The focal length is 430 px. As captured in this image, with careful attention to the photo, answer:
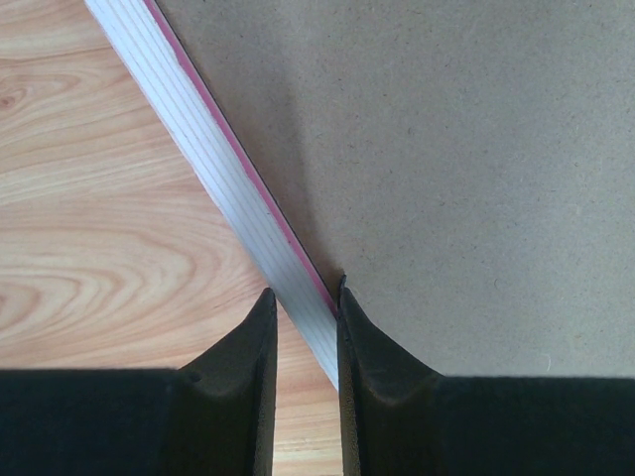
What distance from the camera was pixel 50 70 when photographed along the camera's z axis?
133 mm

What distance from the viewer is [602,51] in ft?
0.396

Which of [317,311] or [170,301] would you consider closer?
[317,311]

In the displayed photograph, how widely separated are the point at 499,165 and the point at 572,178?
0.96 inches

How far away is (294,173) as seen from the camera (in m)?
0.140

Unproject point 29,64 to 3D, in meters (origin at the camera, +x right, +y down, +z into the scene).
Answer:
(-0.091, -0.054, 0.133)

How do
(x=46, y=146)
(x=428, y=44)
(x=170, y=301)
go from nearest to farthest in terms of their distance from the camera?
(x=428, y=44) → (x=46, y=146) → (x=170, y=301)

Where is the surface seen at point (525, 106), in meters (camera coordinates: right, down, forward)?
(0.062, -0.039, 0.128)

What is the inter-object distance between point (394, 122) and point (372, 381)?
0.085m

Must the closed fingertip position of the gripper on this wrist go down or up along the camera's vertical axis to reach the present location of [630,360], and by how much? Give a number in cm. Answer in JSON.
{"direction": "down", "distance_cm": 2.7}

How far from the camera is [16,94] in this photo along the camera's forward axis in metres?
0.137

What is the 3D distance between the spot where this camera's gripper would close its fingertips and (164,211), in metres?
0.060

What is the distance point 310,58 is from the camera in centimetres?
12.4

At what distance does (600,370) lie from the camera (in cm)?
16.6

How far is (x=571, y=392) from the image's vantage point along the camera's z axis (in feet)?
0.110

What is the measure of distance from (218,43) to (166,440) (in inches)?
4.41

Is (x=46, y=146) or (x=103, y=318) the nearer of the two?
(x=46, y=146)

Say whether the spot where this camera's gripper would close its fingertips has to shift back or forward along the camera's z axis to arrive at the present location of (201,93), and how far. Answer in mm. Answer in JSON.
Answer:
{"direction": "back", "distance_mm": 30}

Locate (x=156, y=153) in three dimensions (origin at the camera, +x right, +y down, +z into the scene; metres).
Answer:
(-0.054, -0.028, 0.143)

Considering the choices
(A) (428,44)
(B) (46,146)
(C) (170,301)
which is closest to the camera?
(A) (428,44)

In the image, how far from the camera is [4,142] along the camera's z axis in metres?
0.144

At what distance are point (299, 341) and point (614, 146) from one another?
0.129 m

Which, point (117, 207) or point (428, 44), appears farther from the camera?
point (117, 207)

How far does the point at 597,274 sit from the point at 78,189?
0.607 feet

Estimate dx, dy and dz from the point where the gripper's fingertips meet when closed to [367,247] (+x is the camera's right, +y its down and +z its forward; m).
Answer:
(0.020, -0.017, 0.001)

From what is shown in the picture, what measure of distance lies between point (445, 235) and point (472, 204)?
13 millimetres

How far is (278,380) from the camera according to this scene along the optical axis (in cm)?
18.3
